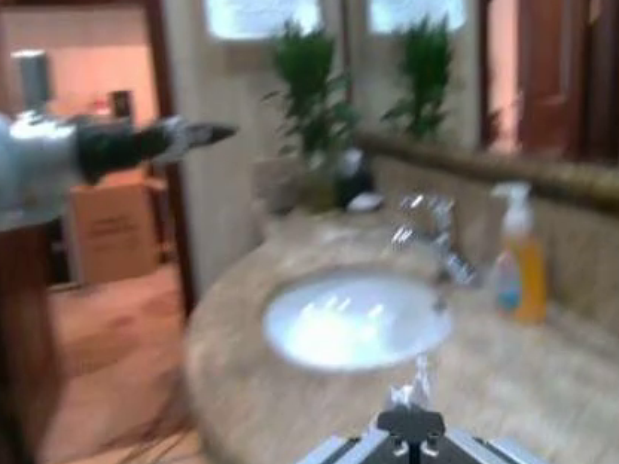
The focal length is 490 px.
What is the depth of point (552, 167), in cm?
74.7
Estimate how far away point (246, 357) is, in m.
0.732
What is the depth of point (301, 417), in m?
0.580
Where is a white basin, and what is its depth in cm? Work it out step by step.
Pixel: (357, 317)
Endpoints: (264, 321), (450, 321)
Size in pixels = 450 − 264 = 186 px
Actual size ≈ 33.4 cm
Depth = focal length × actual size / size in pixels = 490 × 33.4 / 186 = 88.0 cm
